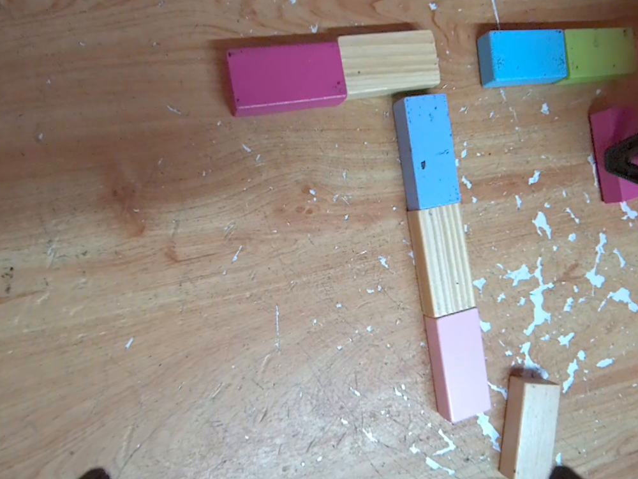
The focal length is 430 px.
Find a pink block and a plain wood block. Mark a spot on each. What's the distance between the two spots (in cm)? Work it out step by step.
Pink block: pixel (289, 76), depth ≈ 22.1 cm
Plain wood block: pixel (532, 409), depth ≈ 27.2 cm
Difference in the image plane ≈ 23.3 cm
Depth difference = 27.2 - 22.1 = 5.1 cm
Distance = √(difference in the image plane² + depth difference²) = √(23.3² + 5.1²) = 23.9 cm
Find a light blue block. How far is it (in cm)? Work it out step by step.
Location: (421, 114)
Opposite edges: (399, 155), (453, 147)
Apparent size = √((453 - 399)² + (155 - 147)²) = 55 px
Real size ≈ 3.2 cm
Depth = focal length × real size / apparent size = 430 × 3.2 / 55 = 25.0 cm
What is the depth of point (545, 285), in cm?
29.1
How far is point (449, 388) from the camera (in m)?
0.254
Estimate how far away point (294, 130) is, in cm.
23.7
